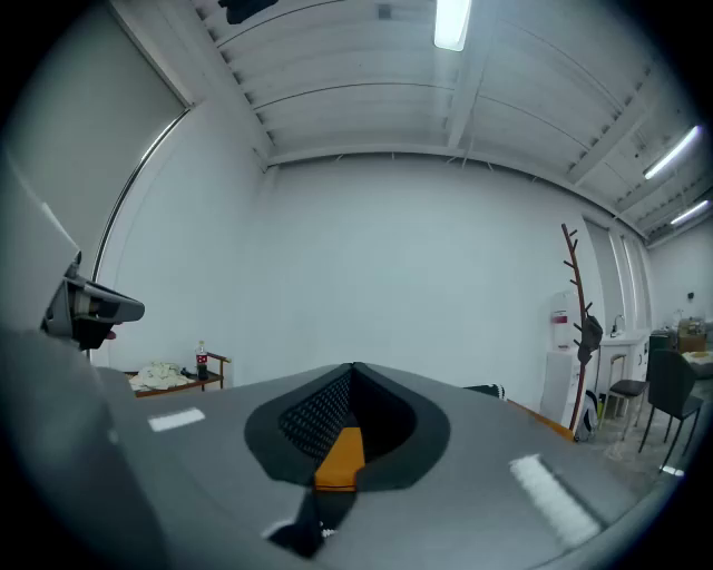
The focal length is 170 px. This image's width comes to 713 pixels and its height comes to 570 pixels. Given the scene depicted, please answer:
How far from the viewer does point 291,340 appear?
1.199 meters

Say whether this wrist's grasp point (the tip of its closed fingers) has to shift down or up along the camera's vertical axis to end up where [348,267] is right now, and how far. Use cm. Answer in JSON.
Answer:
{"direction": "up", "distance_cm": 16.3}

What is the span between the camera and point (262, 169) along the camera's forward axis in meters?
1.560

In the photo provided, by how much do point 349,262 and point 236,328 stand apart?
113.8 centimetres

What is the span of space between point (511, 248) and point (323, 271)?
64.30 inches

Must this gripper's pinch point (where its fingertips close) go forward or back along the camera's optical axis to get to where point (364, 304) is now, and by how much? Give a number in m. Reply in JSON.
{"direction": "forward", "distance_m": 1.093}

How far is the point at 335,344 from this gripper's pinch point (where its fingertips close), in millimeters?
1126

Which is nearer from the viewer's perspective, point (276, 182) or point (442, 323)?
point (442, 323)

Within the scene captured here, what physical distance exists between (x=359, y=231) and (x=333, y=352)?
3.153 ft

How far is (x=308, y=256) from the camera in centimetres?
134.9

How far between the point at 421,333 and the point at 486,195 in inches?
58.13

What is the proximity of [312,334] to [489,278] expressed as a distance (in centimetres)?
142.9

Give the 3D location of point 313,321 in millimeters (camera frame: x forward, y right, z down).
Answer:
(1215, -311, 290)

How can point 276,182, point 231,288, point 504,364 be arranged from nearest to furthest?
point 504,364 → point 231,288 → point 276,182

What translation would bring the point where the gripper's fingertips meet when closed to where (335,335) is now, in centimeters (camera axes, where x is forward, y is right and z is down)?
(106.4, -13.4, 33.0)

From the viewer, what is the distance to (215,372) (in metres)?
1.054

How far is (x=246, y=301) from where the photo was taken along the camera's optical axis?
1.324 m

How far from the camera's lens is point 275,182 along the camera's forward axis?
1.636 metres

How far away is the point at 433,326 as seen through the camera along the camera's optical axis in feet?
3.604

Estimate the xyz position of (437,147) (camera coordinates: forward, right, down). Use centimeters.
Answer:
(127.5, 78.4, -129.6)

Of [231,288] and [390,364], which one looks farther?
[231,288]

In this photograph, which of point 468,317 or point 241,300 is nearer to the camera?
point 468,317

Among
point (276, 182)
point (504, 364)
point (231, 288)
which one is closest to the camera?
point (504, 364)

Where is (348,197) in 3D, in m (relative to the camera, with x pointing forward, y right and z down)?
(1.450, -0.068, -0.775)

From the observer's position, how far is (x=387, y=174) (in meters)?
1.476

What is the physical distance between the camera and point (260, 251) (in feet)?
4.693

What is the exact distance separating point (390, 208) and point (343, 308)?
36.48 inches
